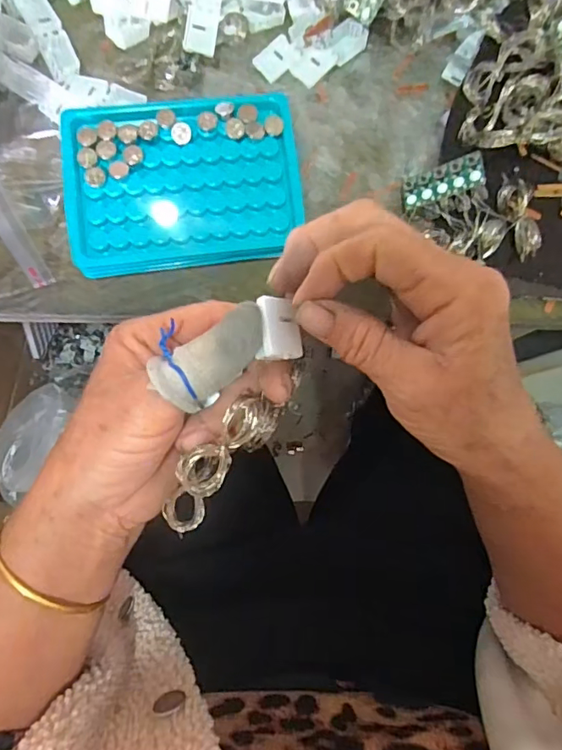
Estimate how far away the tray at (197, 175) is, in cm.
30.7
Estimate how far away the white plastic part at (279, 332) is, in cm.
22.6
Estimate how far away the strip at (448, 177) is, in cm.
31.0
